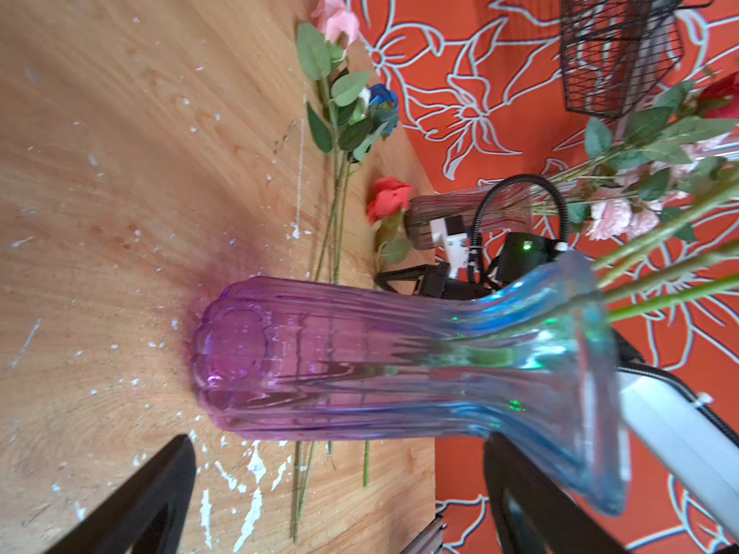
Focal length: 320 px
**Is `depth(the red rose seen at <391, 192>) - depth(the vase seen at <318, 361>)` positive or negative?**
positive

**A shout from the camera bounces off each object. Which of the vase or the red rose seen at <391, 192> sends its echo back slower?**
the red rose

